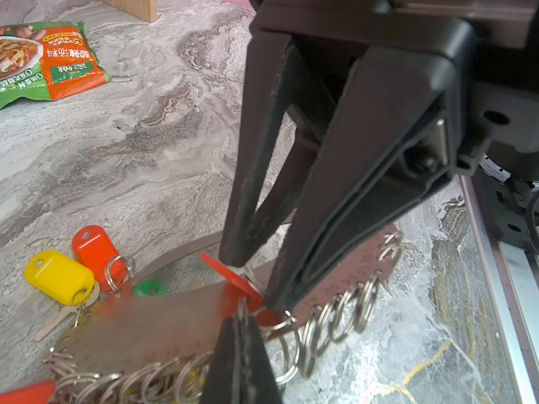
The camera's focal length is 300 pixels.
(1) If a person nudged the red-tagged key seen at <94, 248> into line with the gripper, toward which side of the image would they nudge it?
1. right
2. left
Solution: 1.
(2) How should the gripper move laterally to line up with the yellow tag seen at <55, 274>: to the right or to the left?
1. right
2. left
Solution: 2.
